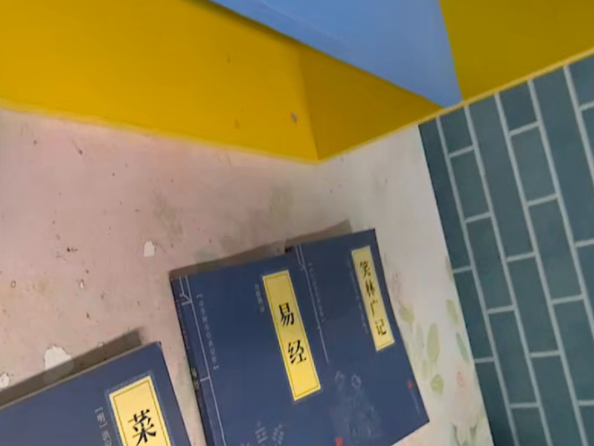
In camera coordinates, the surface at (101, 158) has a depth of 34 cm.
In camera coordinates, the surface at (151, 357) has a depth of 32 cm.
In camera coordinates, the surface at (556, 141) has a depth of 80 cm.
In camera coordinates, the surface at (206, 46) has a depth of 44 cm.
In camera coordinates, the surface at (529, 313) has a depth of 83 cm.
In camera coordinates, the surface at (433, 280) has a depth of 75 cm.
